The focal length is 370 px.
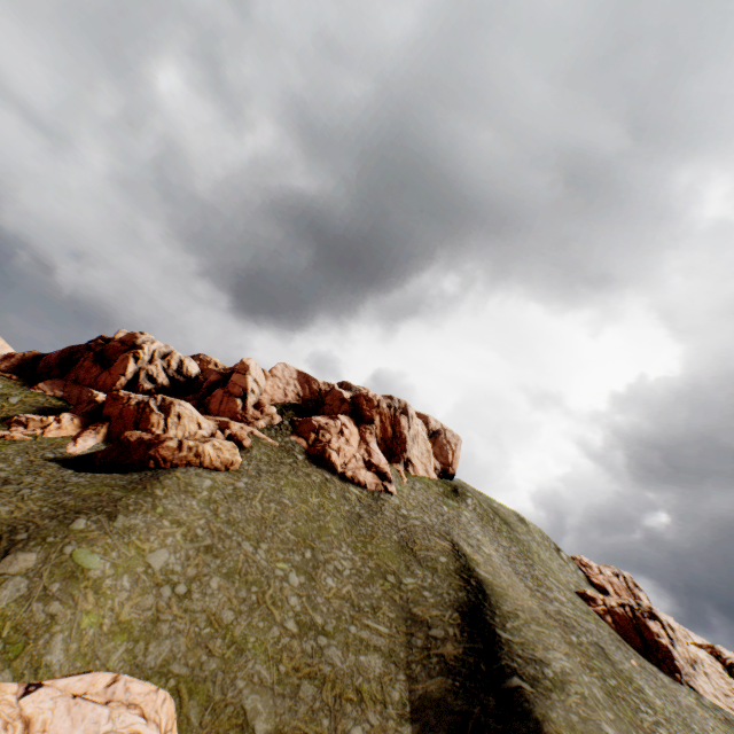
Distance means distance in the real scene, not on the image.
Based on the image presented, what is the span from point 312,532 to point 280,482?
6.88m

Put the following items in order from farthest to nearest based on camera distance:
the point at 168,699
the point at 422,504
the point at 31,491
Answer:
the point at 422,504 > the point at 31,491 > the point at 168,699

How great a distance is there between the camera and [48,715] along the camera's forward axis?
951 centimetres

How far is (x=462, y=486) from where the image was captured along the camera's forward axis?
61531 millimetres

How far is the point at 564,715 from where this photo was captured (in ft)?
56.6

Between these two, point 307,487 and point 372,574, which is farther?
point 307,487

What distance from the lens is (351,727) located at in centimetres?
1698

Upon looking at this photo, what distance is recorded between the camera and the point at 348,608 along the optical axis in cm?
2495

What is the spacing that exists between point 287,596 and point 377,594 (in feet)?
23.9

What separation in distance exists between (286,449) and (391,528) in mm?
15267

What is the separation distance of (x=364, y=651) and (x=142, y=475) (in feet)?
67.1

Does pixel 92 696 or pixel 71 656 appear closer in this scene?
pixel 92 696

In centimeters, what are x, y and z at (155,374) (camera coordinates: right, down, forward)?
(-2879, 101, 4994)

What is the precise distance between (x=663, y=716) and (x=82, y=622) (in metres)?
39.8

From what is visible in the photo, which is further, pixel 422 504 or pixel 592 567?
pixel 592 567

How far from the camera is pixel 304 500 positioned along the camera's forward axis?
35.8 metres

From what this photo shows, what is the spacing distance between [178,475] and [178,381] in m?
27.9

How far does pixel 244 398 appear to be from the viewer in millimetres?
49531

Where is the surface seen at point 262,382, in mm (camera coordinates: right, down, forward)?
(-15280, 2254, 53438)

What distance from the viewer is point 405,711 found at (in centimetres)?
1852

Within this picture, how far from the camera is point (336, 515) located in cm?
3616

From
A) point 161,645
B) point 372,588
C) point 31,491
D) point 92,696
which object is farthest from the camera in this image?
point 372,588

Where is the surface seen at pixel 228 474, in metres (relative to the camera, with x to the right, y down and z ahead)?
(-12.81, 9.94, 34.03)
